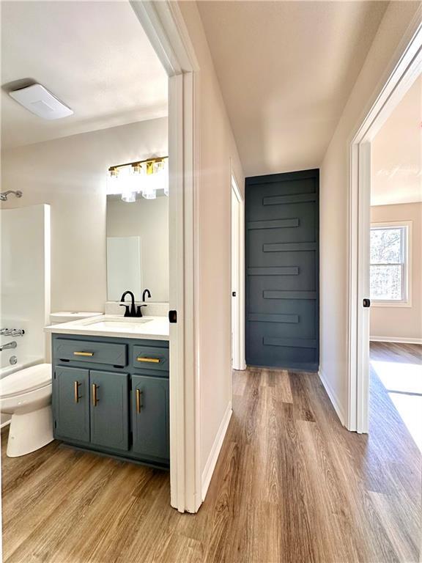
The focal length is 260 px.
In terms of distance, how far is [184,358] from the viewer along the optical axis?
48.8 inches

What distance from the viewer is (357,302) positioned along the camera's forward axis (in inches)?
72.8

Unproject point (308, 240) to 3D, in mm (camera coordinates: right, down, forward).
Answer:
(1139, -482, 3029)

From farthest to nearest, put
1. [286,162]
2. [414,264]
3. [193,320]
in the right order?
[414,264], [286,162], [193,320]

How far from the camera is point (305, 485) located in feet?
4.64

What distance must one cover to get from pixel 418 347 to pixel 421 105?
3.51 metres

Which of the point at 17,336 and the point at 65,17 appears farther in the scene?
the point at 17,336

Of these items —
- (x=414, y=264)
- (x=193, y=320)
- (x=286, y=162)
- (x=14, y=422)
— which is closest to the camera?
(x=193, y=320)

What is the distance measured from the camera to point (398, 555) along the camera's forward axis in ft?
3.57

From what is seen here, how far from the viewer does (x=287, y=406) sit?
2238 mm

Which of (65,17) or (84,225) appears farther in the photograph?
(84,225)

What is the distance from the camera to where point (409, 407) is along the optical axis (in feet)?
7.16

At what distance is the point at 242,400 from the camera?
2.37 meters

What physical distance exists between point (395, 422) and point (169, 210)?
2264mm

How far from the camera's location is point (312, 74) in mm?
1632

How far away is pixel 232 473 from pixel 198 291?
1.11m

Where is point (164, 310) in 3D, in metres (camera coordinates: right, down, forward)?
(-0.38, 0.24, 2.12)

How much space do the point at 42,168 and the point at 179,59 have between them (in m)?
1.99

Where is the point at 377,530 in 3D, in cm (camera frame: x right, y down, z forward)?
(76, 113, 118)

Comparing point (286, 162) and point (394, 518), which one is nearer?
point (394, 518)

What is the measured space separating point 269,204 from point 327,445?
2.46 meters

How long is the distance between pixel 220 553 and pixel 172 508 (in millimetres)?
297

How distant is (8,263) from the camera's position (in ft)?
8.06
